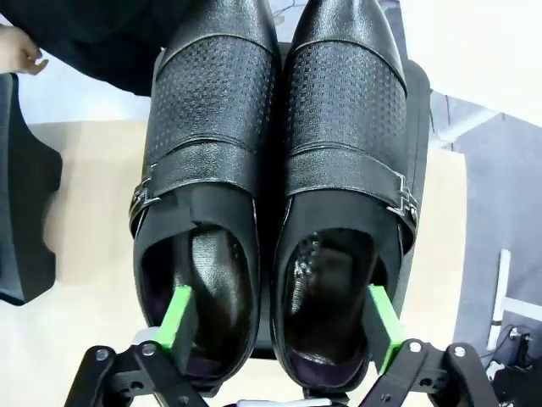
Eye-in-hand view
Compute the depth of the spot at pixel 476,228 in camera coordinates.
Answer:
43 inches
Estimate the distance between the camera and the spot at pixel 218,86.
Answer:
6 inches
Which has more distance from the camera: the spot at pixel 251,56 or the spot at pixel 61,77?
Answer:
the spot at pixel 61,77
